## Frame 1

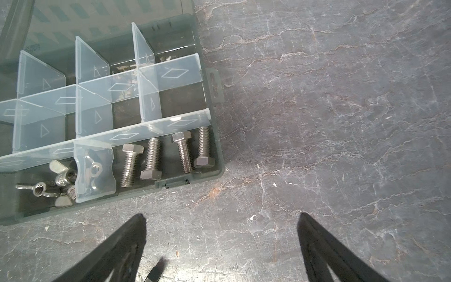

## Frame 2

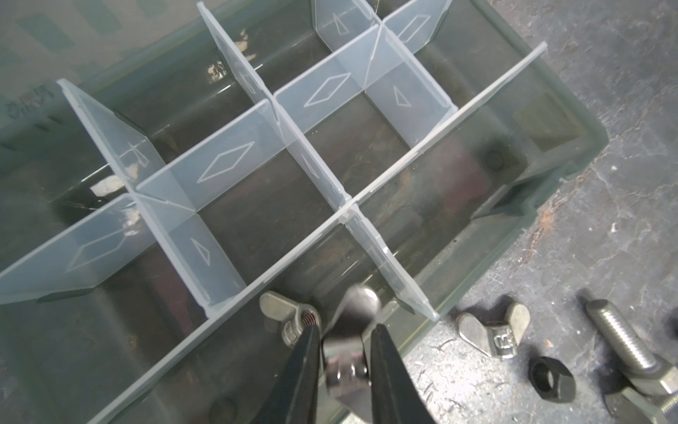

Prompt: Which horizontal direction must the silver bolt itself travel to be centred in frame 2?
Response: left

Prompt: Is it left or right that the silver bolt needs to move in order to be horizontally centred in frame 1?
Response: right

